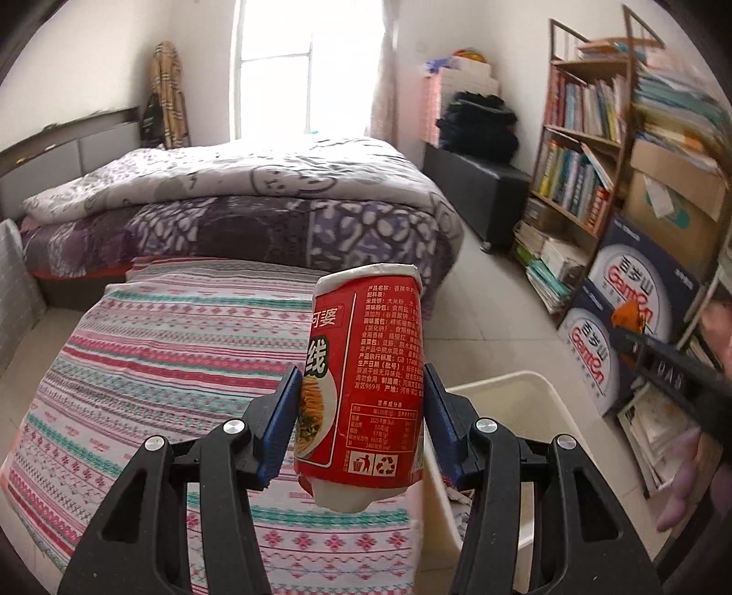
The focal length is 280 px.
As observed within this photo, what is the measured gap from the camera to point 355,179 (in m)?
0.61

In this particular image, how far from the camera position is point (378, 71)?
175.1 centimetres

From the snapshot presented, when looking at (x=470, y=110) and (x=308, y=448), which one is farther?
(x=470, y=110)

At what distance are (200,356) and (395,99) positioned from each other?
245.6 centimetres

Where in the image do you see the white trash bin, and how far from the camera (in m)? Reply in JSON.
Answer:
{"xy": [513, 402], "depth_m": 0.370}

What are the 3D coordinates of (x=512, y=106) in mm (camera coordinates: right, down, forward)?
(1030, -1335, 1354)

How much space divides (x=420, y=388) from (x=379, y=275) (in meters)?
0.05

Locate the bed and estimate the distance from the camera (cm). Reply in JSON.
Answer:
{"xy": [251, 196], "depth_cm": 60.6}

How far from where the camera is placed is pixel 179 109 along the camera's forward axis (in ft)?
5.78

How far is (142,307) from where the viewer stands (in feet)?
1.31

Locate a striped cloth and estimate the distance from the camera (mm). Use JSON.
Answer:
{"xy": [159, 365], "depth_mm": 324}

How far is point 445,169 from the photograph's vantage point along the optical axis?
169.6cm

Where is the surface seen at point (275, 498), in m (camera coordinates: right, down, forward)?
(-0.083, 0.191, 0.219)

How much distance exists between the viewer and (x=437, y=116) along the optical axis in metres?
1.64

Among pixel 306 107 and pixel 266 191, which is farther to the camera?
pixel 306 107

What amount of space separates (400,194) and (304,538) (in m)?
0.64

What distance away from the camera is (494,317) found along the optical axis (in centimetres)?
88.0

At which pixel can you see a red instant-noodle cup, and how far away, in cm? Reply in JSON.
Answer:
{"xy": [366, 380], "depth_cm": 9.8}

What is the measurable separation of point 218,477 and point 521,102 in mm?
2073

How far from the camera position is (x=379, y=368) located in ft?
0.33
